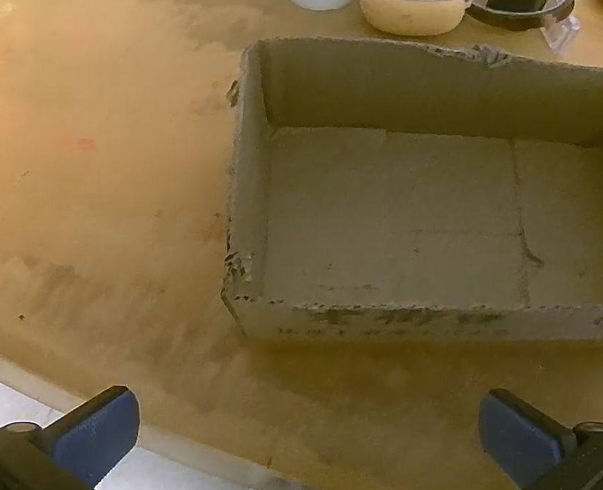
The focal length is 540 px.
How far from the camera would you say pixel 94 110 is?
31.8 centimetres

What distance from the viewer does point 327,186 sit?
28.9 cm

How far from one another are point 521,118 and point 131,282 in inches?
9.22

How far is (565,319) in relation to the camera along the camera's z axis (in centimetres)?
20.0

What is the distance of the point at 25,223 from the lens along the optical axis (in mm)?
286

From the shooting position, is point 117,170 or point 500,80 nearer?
point 500,80

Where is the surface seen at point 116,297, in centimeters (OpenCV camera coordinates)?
(-9.7, 2.7, 26.9)

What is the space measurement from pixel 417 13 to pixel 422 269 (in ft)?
0.543

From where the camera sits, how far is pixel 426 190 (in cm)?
29.0

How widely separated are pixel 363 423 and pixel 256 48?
0.186 meters

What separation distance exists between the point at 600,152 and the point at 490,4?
13.5 cm

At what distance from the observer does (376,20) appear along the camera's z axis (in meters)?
0.326

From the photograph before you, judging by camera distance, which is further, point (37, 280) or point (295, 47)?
point (37, 280)

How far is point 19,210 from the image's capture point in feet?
0.952

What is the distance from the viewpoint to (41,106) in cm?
32.1

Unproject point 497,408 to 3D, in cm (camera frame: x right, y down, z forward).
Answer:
(4.8, 4.0, 12.2)

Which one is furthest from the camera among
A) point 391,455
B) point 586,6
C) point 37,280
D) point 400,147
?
point 586,6

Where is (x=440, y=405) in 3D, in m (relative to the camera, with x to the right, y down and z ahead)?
(0.068, 0.078, 0.249)

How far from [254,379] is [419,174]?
0.467 feet

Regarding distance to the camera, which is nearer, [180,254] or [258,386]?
[258,386]

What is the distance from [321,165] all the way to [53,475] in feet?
0.783

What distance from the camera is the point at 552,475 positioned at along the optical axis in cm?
7.4

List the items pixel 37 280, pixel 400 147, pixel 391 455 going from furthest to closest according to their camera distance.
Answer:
pixel 400 147
pixel 37 280
pixel 391 455
